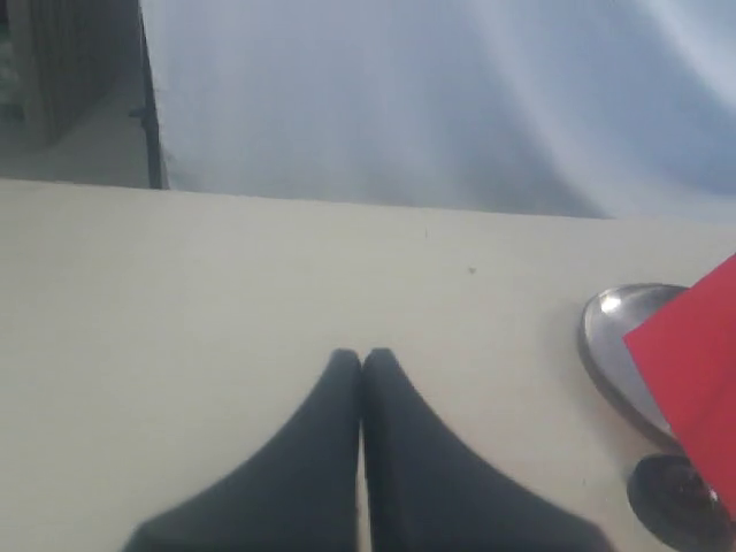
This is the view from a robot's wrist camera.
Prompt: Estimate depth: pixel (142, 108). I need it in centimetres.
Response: Approx. 106.9 cm

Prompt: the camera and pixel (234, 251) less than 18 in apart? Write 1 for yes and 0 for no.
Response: 0

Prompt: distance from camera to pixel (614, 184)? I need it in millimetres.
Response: Approx. 1218 mm

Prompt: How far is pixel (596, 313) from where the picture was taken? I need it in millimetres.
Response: Approx. 549 mm

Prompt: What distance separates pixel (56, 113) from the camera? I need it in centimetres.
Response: Approx. 260.5 cm

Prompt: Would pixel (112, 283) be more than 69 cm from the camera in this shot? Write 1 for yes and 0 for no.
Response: 0

